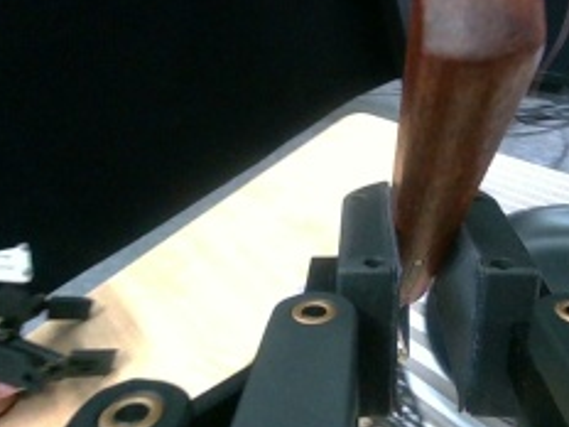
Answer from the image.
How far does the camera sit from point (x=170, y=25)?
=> Roughly 127.9 cm from the viewpoint.
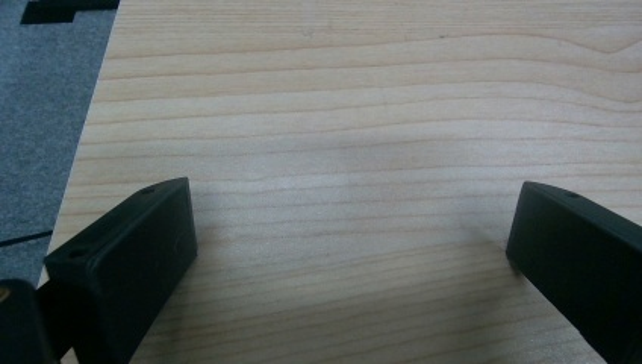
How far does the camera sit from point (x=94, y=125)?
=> Roughly 12.1 cm from the viewpoint.
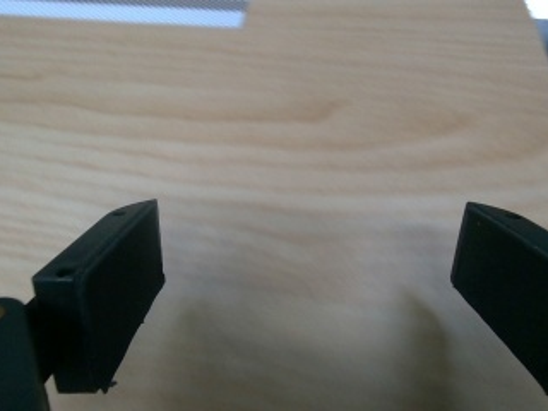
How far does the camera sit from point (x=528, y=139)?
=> Roughly 14.2 cm from the viewpoint.
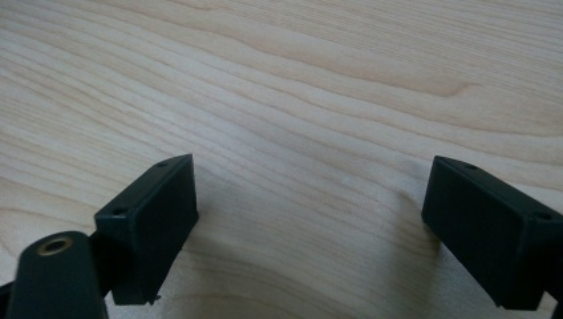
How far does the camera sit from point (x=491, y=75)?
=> Roughly 13.1 cm from the viewpoint.
